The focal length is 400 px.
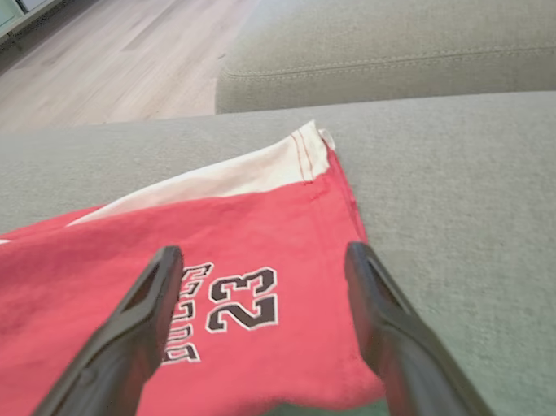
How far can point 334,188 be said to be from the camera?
21.5 cm

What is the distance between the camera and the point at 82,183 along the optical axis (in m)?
0.31

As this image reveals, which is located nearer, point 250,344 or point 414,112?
point 250,344

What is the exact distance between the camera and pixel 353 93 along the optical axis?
0.44 metres

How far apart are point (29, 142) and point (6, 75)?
2.01 m

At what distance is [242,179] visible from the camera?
0.767 ft

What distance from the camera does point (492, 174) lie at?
212 mm

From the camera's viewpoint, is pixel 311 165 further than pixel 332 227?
Yes

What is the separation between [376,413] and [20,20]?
256.2 centimetres

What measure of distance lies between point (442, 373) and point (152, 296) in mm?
60

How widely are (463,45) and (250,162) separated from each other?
0.905 feet

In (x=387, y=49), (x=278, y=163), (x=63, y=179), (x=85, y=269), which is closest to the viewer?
(x=85, y=269)

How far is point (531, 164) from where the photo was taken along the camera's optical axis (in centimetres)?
21.2

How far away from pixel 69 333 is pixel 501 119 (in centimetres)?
27.1

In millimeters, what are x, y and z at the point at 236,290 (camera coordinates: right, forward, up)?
(-19, 179, -37)

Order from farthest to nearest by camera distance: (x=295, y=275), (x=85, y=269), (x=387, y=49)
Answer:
(x=387, y=49) > (x=85, y=269) > (x=295, y=275)

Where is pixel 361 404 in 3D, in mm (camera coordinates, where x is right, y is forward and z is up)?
(27, 131, -65)

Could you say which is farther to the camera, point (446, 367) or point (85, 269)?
point (85, 269)

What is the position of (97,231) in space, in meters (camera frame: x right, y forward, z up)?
(-0.098, 0.212, -0.013)

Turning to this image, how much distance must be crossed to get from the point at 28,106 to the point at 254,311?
178.3 cm

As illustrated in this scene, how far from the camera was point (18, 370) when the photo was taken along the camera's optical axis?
0.574 ft

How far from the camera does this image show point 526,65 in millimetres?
371

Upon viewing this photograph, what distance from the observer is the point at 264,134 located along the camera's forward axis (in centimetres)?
30.1
